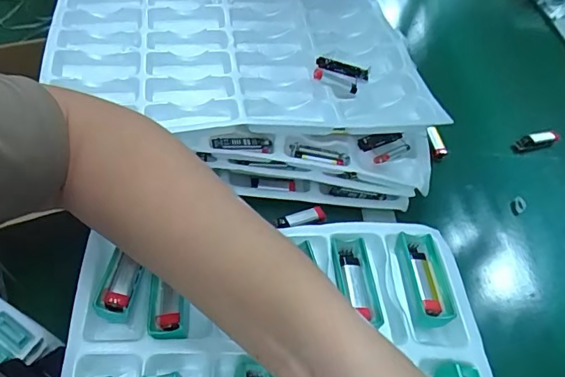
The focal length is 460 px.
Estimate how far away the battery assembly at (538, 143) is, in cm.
66.0
